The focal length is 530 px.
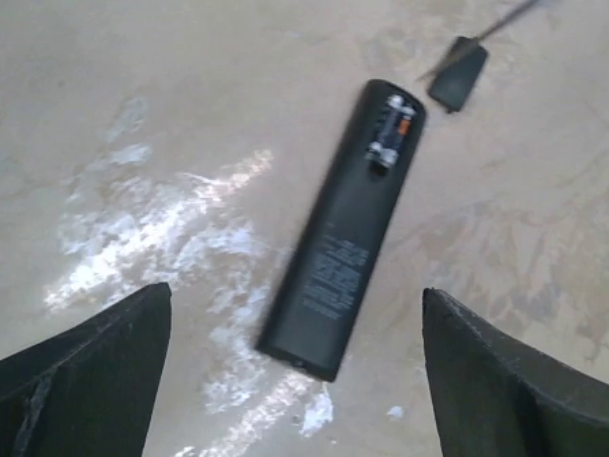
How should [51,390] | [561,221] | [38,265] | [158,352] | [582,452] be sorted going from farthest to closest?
[561,221] → [38,265] → [158,352] → [51,390] → [582,452]

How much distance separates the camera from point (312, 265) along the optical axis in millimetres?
286

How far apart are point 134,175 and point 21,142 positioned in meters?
0.06

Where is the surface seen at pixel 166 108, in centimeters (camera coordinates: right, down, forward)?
(-7.6, -6.6, 29.2)

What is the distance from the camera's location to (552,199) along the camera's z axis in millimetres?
383

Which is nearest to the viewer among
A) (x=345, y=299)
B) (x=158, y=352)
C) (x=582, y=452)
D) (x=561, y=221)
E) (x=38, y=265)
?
(x=582, y=452)

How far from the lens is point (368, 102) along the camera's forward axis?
325 mm

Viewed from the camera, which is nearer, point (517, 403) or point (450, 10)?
point (517, 403)

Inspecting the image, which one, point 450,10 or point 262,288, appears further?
point 450,10

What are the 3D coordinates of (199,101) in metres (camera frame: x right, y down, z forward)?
(-0.059, -0.072, 0.300)

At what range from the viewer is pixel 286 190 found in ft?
1.01

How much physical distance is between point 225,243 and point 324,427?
11.2cm

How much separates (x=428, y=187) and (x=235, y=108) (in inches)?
5.27

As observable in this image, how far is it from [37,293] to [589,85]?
0.43 m

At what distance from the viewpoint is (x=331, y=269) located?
0.950 ft

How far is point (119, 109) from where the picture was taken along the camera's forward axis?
28.3 cm

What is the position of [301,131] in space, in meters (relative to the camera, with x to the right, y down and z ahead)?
(-0.002, -0.058, 0.319)

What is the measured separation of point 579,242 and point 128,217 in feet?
1.03

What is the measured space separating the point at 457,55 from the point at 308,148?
0.14 metres

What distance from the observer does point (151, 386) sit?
0.13 metres

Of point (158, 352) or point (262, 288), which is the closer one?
point (158, 352)

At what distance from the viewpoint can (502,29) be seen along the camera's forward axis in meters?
0.40

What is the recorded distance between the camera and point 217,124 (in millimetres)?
301
